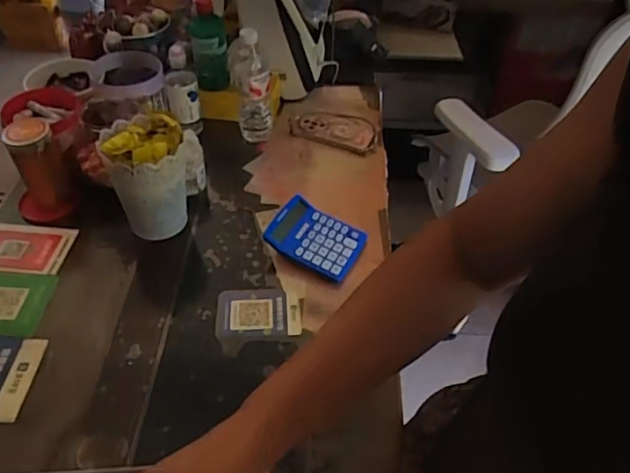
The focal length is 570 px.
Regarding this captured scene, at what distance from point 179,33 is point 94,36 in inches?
6.92

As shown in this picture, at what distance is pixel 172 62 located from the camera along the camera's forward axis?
3.561 ft

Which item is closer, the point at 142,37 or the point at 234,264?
the point at 234,264

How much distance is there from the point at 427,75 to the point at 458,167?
1.981 feet

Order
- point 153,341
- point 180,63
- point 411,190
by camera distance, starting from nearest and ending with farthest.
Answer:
point 153,341 < point 180,63 < point 411,190

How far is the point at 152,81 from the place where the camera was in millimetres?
1055

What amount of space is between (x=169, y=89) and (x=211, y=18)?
0.17 m

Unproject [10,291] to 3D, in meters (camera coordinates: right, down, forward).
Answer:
(-0.469, 0.085, 0.874)

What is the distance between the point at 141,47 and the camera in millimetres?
1114

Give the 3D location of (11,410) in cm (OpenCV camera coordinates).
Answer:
(-39.4, 22.6, 73.8)

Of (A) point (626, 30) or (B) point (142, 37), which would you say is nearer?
(A) point (626, 30)

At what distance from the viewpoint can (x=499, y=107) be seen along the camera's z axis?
85.39 inches

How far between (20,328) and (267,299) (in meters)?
0.36

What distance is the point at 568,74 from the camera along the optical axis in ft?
7.43

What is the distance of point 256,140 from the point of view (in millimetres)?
1174

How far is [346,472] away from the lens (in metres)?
0.70

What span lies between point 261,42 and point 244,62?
0.286ft

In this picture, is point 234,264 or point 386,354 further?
point 234,264

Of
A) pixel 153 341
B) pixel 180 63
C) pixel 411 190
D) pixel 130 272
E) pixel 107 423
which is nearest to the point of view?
pixel 107 423

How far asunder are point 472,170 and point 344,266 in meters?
0.58

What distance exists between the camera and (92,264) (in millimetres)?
936

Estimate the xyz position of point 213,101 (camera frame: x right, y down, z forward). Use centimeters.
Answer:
(-20.7, -27.4, 115.3)

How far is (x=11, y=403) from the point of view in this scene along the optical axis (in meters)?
0.74
